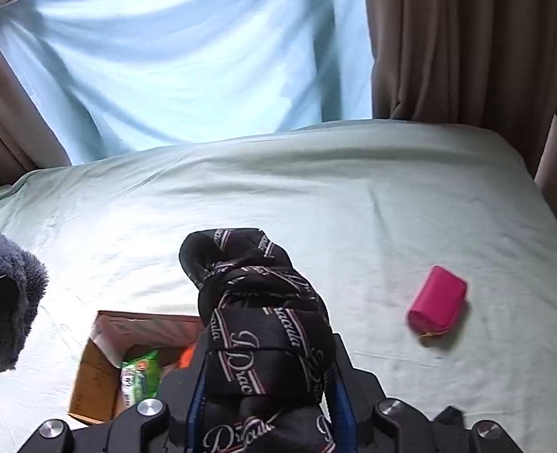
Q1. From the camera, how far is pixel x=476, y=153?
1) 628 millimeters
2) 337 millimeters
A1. 1)

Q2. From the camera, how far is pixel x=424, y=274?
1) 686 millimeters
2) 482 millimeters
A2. 2)

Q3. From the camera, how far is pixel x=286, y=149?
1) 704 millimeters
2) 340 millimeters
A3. 1)

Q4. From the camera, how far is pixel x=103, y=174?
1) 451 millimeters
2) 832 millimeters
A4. 2)

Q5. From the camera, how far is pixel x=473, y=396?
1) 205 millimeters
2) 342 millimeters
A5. 2)

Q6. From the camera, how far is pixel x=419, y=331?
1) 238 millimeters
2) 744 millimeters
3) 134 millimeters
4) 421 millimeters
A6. 4)

